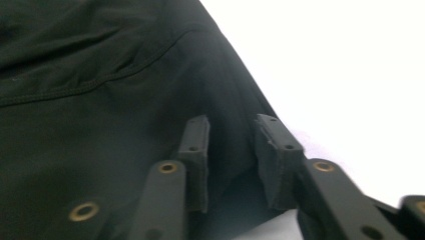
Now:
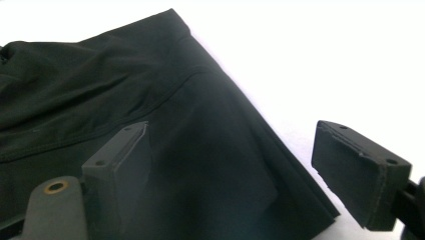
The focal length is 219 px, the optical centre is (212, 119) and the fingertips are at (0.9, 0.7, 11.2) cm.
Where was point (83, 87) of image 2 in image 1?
[69, 38]
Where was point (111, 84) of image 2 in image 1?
[101, 37]
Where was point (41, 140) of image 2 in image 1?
[21, 90]
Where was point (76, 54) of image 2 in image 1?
[64, 1]
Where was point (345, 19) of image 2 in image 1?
out of view
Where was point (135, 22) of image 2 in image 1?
out of view
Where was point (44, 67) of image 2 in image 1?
[28, 12]
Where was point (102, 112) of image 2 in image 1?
[89, 66]
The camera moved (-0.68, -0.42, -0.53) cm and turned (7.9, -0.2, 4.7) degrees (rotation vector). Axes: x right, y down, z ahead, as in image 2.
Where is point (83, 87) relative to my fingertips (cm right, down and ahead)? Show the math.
In image 1: (69, 38)
Lens distortion: small
Corrected for the turn = (69, 38) rotated by (-7.9, 0.2, -4.7) degrees = (71, 82)
Parallax in x = 71 - 83 = -12 px
Pixels from centre = 71 - 212 = -141 px
Depth = (focal length · move right - pixels from centre · move ahead) / parallax = (219 · (-0.68) - (-141) · (-0.53)) / (-12) = (-148.92 - 74.73) / (-12) = -223.65 / (-12) = 18.6 cm
Right of the camera = (x - centre x) · depth / focal length = (83 - 212) · 18.6 / 219 = -11.0 cm
Down from the camera = (y - centre y) · depth / focal length = (87 - 119) · 18.6 / 219 = -2.7 cm
From the fingertips = (right, down, depth) - fingertips = (-11.0, -2.7, 18.6) - (0.9, 0.7, 11.2) = (-11.9, -3.4, 7.4) cm
If I closed now, would that point be between the fingertips? no
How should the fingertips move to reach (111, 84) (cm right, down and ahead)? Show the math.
In image 1: (101, 37)
Lens distortion: small, but the shift is too small to rely on once the turn is undone
Depth by eye ≈ 19.2 cm
Right of the camera = (x - centre x) · depth / focal length = (111 - 212) · 19.2 / 219 = -8.9 cm
Down from the camera = (y - centre y) · depth / focal length = (84 - 119) · 19.2 / 219 = -3.1 cm
From the fingertips = (right, down, depth) - fingertips = (-8.9, -3.1, 19.2) - (0.9, 0.7, 11.2) = (-9.8, -3.8, 8.0) cm
If I closed now, would that point be between the fingertips? no
